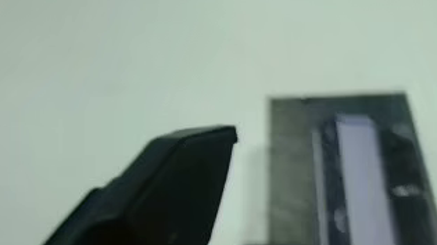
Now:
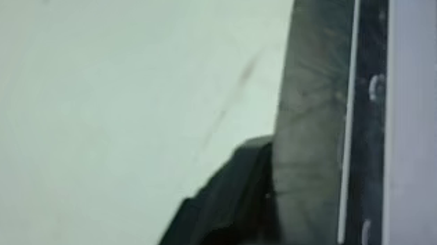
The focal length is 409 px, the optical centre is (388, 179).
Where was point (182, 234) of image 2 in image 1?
on the gripper
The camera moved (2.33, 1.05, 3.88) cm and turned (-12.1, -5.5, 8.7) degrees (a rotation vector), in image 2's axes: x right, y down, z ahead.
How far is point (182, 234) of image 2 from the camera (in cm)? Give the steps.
Same point in image 1: it moves with the camera, so can't triangulate
Estimated depth ≈ 8.0 cm
